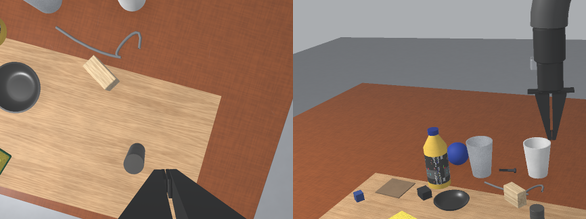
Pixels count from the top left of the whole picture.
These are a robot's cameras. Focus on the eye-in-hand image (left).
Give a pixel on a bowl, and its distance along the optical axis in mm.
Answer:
[15,87], 358 mm

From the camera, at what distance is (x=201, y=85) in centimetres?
35.7

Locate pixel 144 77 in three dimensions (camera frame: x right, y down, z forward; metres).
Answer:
(-0.004, -0.060, 0.358)

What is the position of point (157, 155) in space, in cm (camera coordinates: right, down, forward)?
(2.1, 8.8, 36.2)

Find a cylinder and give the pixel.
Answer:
(134, 159)

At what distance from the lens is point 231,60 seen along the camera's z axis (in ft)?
1.165

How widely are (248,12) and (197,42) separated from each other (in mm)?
106

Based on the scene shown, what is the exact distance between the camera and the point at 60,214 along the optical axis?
1.051 m

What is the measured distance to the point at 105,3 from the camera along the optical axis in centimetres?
35.5

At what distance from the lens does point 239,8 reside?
0.352 m

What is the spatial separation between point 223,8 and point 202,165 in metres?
0.295

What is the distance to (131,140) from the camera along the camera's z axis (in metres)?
0.362

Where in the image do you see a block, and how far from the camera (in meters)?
(101, 73), 0.317 meters

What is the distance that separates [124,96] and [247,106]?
0.231 m

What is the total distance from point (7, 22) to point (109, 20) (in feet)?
0.629

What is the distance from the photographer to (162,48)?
0.356m

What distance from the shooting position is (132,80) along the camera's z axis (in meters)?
0.358
